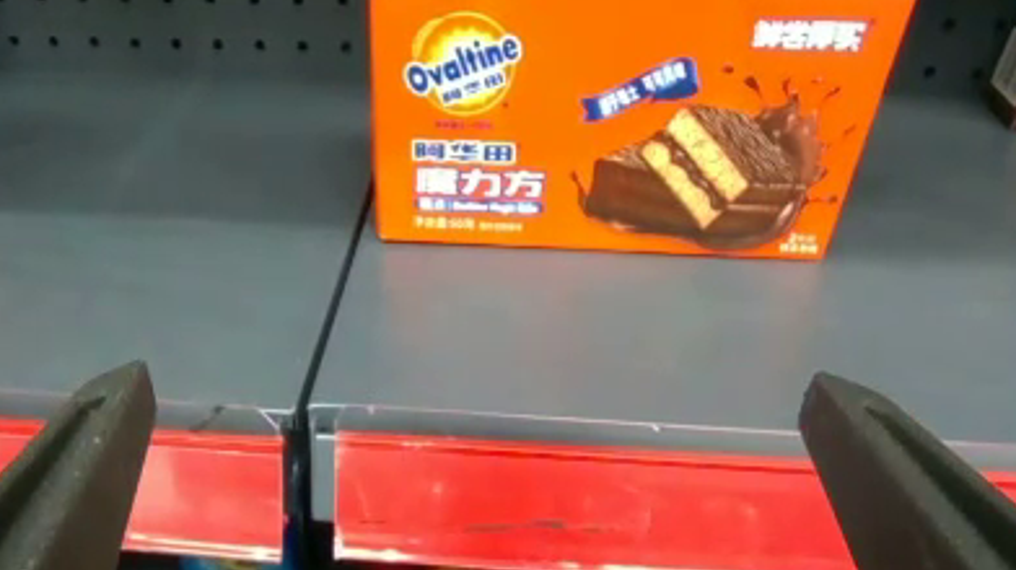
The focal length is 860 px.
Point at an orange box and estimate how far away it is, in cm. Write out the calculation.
Position in the image: (638, 110)
Endpoints: (371, 107), (879, 107)
Apparent size = 879 - 371 = 508 px
Physical size ~ 16.7 cm
Distance = focal length * physical size / apparent size = 860 * 16.7 / 508 = 28.3 cm
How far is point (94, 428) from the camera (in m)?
0.10
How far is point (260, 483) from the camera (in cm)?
25.6
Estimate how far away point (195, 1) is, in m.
0.44
